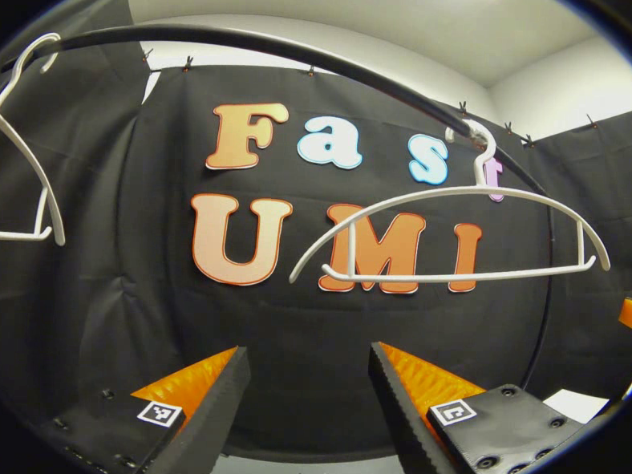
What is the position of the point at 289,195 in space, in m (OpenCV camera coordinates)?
(-0.088, -0.155, 0.826)

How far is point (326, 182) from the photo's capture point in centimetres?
84.9

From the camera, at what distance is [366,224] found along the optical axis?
841 mm

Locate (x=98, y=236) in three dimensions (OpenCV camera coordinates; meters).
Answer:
(-0.682, 0.002, 0.592)

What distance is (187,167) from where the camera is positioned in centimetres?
79.1

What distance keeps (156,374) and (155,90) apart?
1320 millimetres

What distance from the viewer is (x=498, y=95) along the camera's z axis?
165.8 centimetres

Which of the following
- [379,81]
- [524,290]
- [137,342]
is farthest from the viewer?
[524,290]

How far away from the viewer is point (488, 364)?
81.8cm

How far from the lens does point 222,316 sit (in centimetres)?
76.7

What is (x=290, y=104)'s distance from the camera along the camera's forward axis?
0.878m

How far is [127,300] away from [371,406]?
3.352ft

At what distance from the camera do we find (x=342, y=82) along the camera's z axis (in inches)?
36.79

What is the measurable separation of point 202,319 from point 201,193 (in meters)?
0.481

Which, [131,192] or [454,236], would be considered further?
[454,236]

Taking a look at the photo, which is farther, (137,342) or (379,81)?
(137,342)

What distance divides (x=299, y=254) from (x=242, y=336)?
36.7 cm

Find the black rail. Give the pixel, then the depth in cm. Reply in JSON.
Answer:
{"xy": [277, 45], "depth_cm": 14.1}
